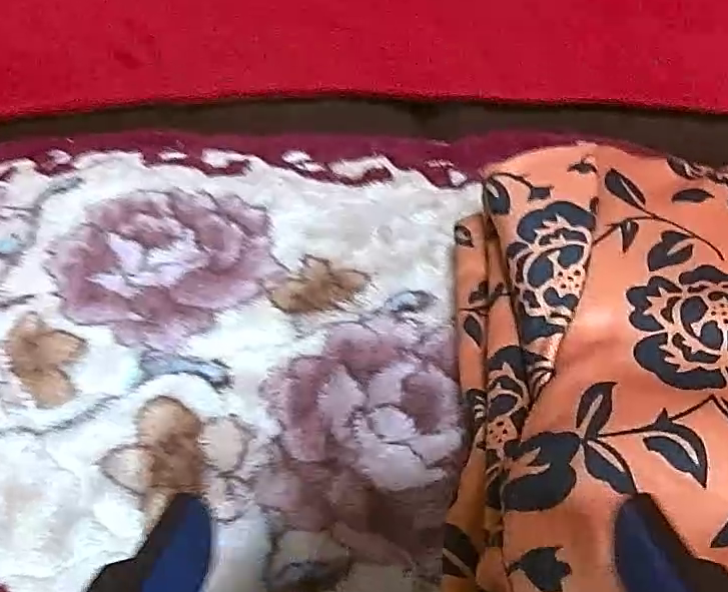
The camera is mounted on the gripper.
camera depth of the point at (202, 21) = 51.1 cm.
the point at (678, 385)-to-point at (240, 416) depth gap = 8.8 cm.
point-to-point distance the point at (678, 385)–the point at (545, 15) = 38.8 cm.
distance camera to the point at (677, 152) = 45.7 cm.
